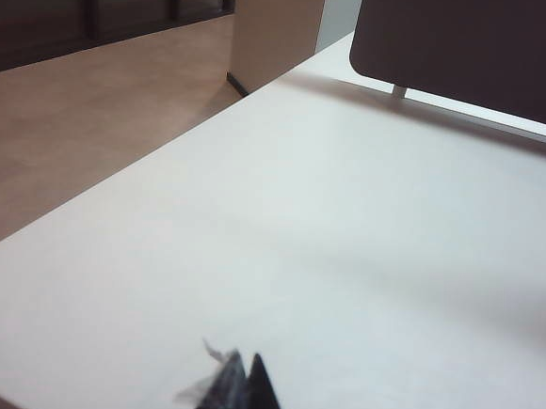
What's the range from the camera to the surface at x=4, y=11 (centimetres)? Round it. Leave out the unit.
242
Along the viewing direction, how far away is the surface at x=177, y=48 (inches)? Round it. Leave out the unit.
129
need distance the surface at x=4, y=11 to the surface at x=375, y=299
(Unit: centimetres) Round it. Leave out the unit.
287
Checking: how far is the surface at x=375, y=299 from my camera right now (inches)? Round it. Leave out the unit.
13
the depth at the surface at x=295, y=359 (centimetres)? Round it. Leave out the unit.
27
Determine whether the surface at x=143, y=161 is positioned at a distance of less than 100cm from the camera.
yes
